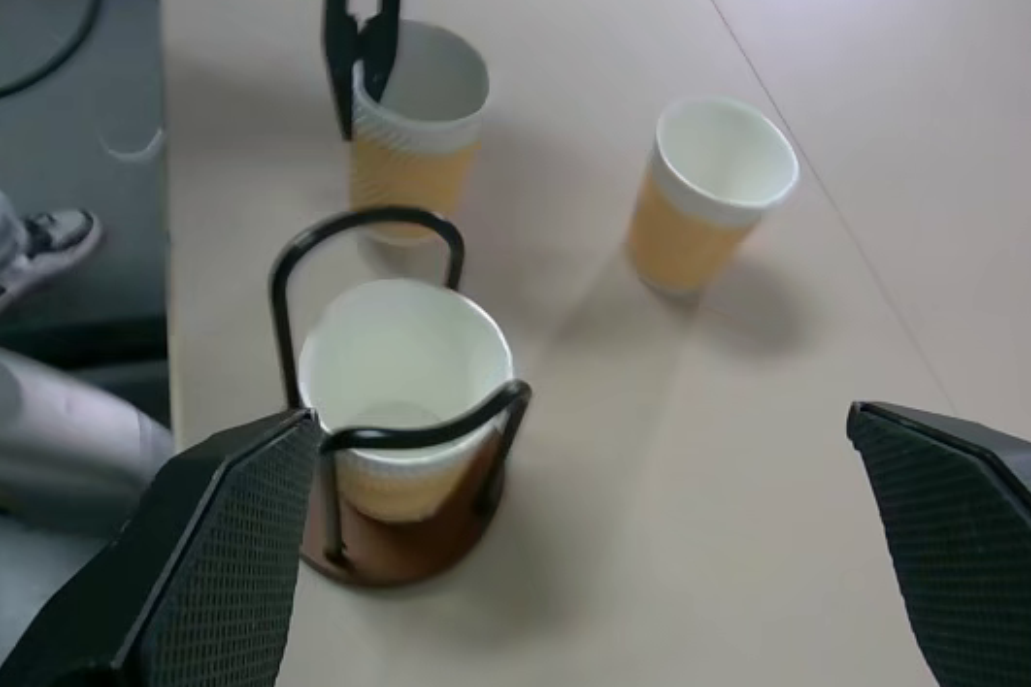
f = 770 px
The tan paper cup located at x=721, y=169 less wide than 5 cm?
no
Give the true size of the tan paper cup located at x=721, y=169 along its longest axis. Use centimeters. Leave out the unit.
9.8
